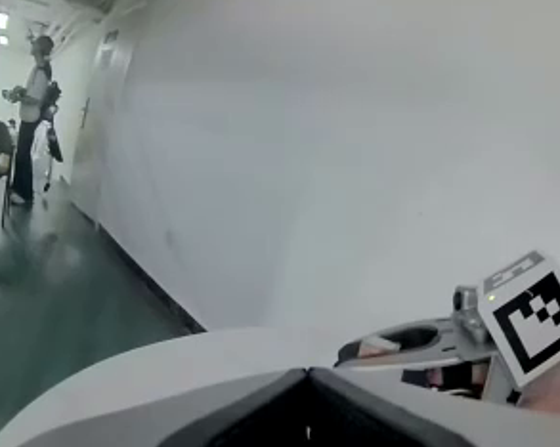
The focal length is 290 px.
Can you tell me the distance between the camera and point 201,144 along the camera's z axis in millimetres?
1468

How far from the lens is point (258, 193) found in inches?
47.34

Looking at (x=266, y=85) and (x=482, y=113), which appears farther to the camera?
(x=266, y=85)

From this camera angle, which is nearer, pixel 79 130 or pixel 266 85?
pixel 266 85

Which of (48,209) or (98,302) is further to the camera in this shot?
(48,209)

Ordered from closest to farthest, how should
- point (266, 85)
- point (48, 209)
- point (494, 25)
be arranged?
point (494, 25)
point (266, 85)
point (48, 209)

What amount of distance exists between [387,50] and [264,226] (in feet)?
2.631

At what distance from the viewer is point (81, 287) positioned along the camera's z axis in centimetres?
167.0

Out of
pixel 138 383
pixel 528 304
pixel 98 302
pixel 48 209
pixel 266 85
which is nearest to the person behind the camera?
pixel 528 304

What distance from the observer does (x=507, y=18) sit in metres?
0.601

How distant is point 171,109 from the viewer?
1.686 meters

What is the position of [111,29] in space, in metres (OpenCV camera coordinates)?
(-1.880, -2.115, 2.638)

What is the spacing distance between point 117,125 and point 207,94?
1.262 m

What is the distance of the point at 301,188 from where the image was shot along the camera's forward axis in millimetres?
1068

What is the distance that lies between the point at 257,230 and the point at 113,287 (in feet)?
3.982

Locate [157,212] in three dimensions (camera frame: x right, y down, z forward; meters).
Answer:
(-0.759, -0.067, 1.742)

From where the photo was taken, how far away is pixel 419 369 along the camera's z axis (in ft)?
0.619

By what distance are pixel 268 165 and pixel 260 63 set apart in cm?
48.7

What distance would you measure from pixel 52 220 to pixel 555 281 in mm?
3271

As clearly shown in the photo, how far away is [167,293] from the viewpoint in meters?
1.679

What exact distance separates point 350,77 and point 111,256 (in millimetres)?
2108

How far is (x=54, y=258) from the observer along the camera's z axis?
1.865 metres

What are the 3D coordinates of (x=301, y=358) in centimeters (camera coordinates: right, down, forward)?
(2.6, 18.4, 36.8)
